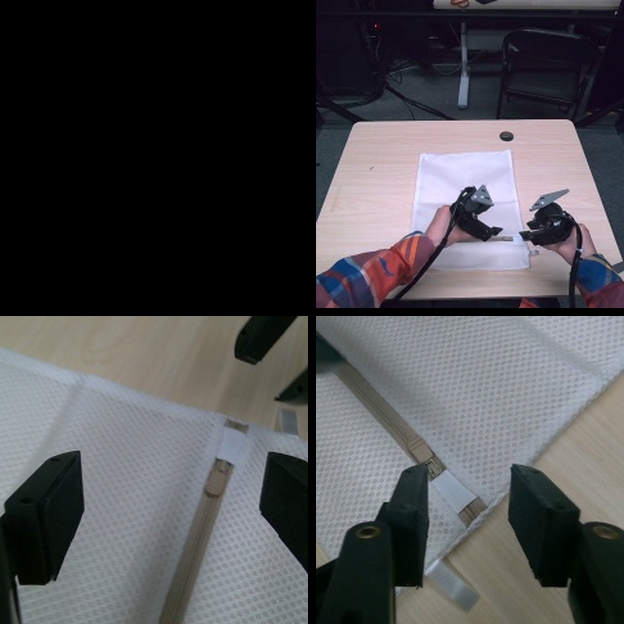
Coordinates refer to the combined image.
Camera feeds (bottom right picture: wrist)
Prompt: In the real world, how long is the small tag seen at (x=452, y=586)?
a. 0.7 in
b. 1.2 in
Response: b

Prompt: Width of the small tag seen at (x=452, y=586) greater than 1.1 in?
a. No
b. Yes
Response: a

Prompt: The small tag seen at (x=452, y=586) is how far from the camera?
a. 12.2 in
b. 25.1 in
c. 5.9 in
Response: c

